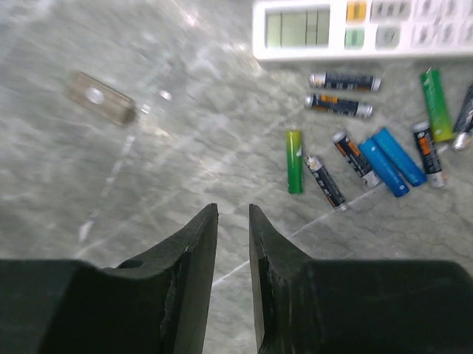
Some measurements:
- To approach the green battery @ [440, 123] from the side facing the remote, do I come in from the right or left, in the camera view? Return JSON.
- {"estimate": "left"}
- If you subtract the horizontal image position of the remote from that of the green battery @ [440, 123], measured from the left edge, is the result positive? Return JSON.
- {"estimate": "yes"}
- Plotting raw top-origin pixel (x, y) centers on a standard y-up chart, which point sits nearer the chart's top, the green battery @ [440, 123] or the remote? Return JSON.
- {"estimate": "the green battery"}
